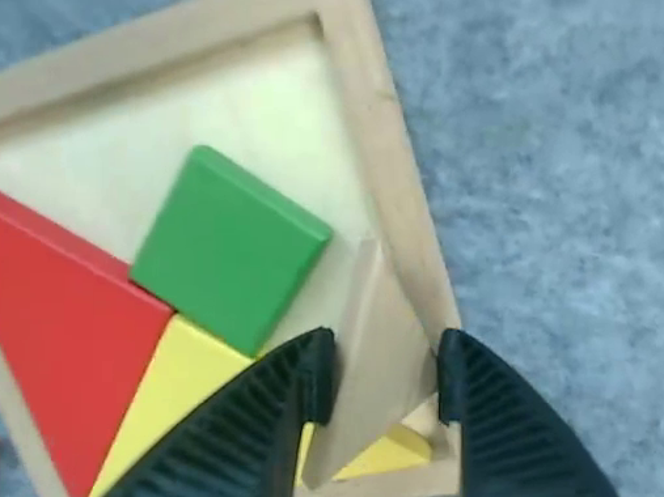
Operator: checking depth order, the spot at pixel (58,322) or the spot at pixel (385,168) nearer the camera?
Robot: The spot at pixel (385,168)
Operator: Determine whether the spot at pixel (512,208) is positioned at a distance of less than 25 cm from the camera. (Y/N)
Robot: Y
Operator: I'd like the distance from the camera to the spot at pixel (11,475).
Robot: 17.7 cm
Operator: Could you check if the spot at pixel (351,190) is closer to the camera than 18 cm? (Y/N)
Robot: Y
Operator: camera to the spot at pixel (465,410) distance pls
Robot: 9.8 cm
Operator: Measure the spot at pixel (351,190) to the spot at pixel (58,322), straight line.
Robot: 7.8 cm
